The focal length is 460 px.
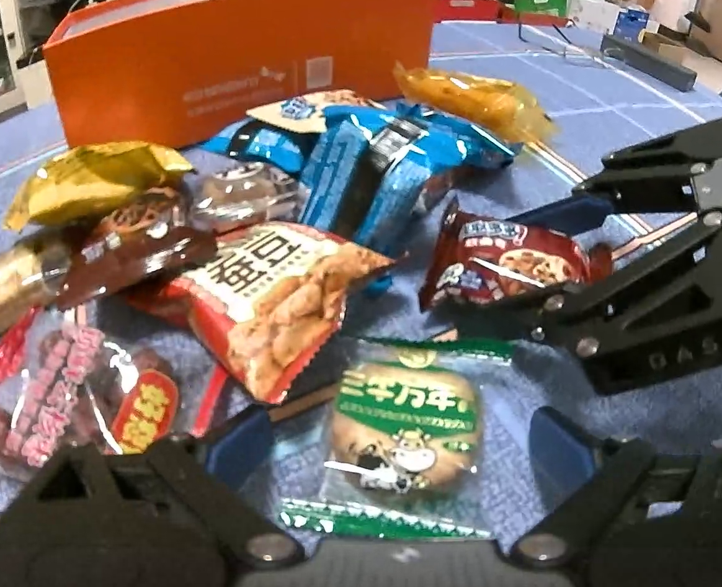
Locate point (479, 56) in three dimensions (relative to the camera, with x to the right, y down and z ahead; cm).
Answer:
(12.9, -27.2, 46.7)

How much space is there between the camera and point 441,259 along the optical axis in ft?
0.622

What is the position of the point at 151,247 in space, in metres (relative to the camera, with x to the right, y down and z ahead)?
(-0.084, -0.018, 0.171)

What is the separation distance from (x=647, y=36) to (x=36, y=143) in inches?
114.09

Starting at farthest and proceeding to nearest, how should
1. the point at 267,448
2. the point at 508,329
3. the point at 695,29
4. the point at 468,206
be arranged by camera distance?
the point at 695,29, the point at 468,206, the point at 508,329, the point at 267,448

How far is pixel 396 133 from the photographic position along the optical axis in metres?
0.186

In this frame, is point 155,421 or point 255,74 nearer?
point 155,421

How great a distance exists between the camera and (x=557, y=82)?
42.5 centimetres

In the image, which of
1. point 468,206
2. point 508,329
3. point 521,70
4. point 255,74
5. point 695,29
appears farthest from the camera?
point 695,29

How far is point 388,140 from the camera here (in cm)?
18.5

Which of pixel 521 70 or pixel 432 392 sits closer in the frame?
pixel 432 392

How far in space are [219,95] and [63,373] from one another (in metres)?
0.217

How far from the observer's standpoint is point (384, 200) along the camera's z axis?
18.5 cm

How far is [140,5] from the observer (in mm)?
332

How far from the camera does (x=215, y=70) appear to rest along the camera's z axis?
271mm

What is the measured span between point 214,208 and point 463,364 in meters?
0.126

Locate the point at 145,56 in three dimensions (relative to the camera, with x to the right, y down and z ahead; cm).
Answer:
(-13.9, -14.7, 24.0)

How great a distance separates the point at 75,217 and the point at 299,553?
0.696 ft

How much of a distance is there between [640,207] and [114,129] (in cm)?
30.9

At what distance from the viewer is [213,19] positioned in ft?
0.803

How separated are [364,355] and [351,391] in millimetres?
17

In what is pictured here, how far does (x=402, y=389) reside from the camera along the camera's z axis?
148mm

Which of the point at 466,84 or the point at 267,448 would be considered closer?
the point at 267,448
